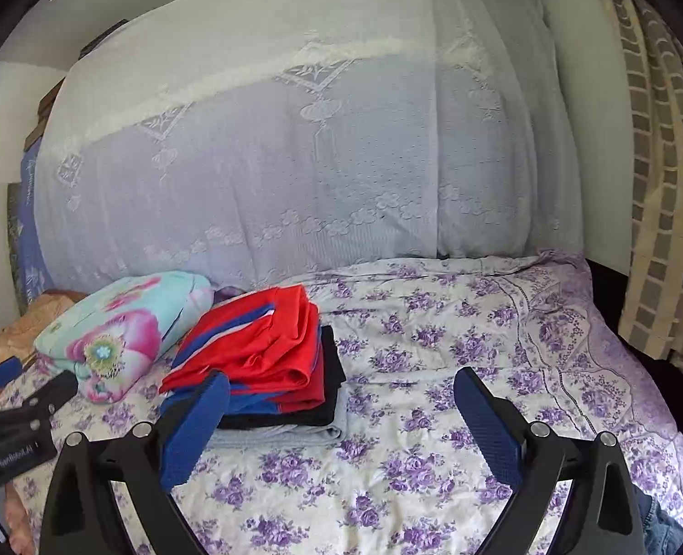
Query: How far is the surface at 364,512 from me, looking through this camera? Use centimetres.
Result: approximately 22.4 cm
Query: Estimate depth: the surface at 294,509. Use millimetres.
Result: approximately 227 mm
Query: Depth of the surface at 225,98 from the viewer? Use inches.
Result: approximately 22.6 in
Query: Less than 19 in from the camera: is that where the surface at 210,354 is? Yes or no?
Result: yes
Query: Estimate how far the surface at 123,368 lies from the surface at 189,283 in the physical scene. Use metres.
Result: approximately 0.311 m
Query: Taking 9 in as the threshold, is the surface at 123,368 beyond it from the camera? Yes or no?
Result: yes
